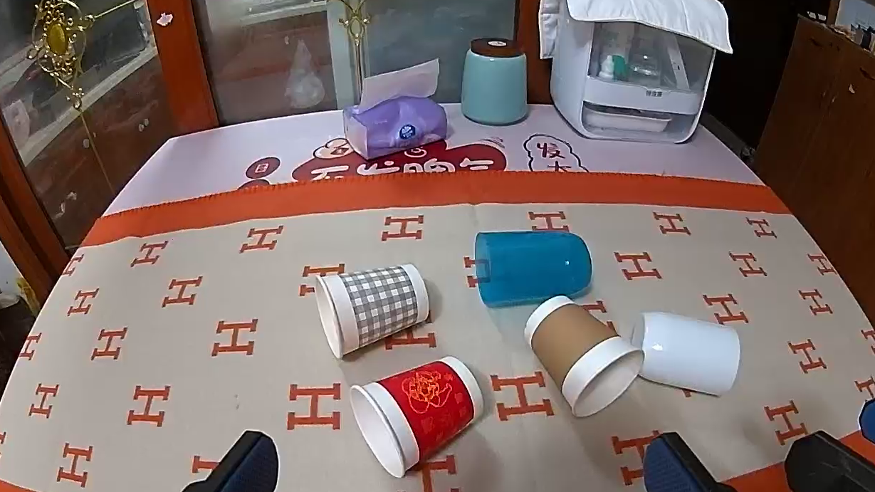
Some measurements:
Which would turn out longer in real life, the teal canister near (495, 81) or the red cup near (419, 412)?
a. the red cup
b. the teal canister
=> b
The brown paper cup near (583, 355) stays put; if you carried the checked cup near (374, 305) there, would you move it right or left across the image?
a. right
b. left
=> a
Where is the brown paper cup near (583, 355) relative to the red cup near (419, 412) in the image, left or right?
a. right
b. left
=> a
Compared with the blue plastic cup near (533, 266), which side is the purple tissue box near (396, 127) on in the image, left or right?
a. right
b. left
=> b
